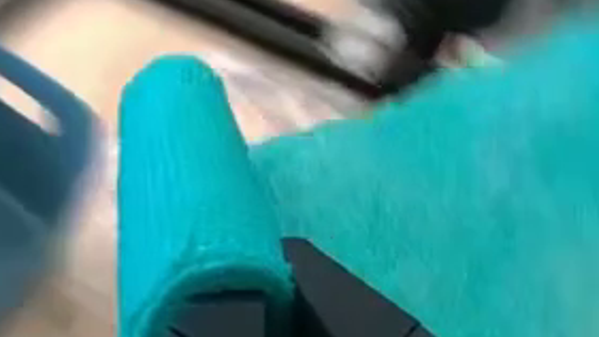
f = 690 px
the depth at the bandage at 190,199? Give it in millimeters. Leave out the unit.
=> 97
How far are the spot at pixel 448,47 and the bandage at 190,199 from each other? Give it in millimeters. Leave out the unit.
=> 605
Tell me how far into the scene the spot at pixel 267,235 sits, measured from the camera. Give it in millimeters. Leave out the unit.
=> 93
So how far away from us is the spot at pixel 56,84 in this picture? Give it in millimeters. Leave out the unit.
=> 417
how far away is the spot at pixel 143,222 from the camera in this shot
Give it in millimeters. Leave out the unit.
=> 97
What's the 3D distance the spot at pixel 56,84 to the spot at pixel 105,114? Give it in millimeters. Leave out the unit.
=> 168
